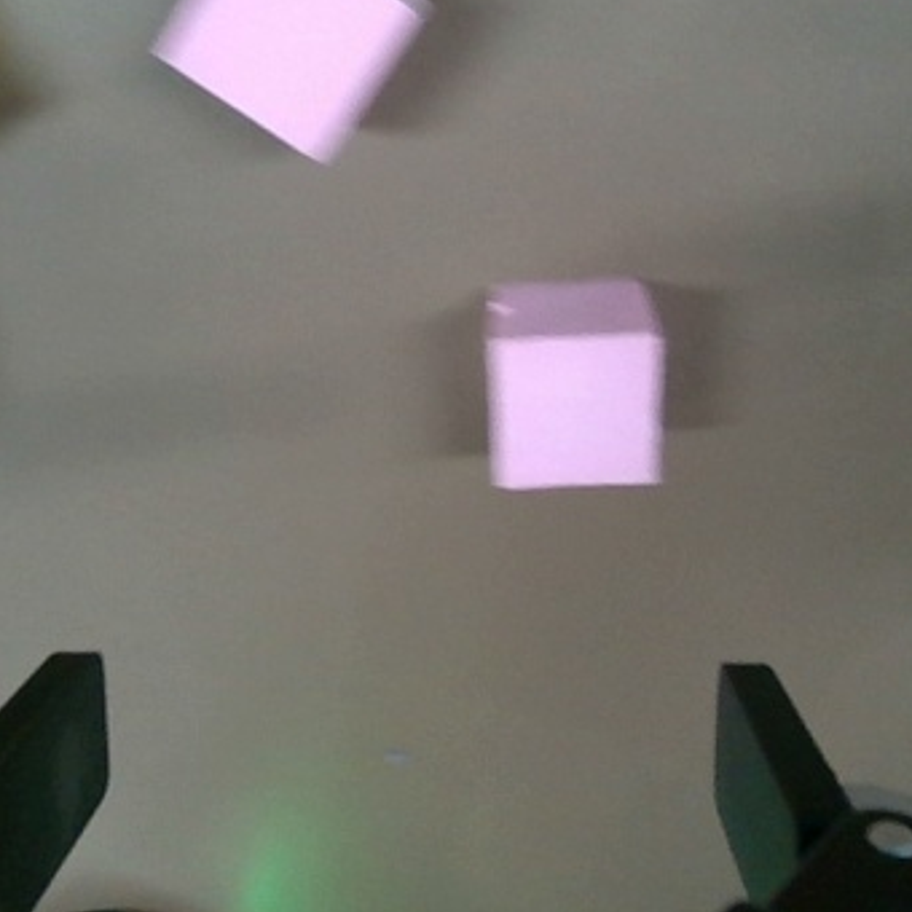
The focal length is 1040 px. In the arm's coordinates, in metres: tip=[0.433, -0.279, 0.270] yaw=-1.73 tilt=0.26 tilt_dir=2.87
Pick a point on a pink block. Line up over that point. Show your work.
Pink block: at (578, 382)
Spot straight below the gripper: (469, 243)
Gap right in the image ~ 0.040 m
Gap up in the image ~ -0.035 m
Image right, in the arm's axes = (cos(yaw), sin(yaw)) = (cos(-1.73), sin(-1.73)) = (-0.159, -0.987)
Image up, in the arm's axes = (-sin(yaw), cos(yaw)) = (0.987, -0.159)
Move = gap right * image right + gap up * image up = 0.040 * (-0.159, -0.987) + (-0.035) * (0.987, -0.159) = (-0.041, -0.034) m
Goal = tip + move = (0.433, -0.279) + (-0.041, -0.034) = (0.392, -0.313) m
Length of the move = sqrt((-0.041)**2 + (-0.034)**2) = 0.053 m
Already lined up (within 0.02 m)? 0.053 >= 0.02, so no
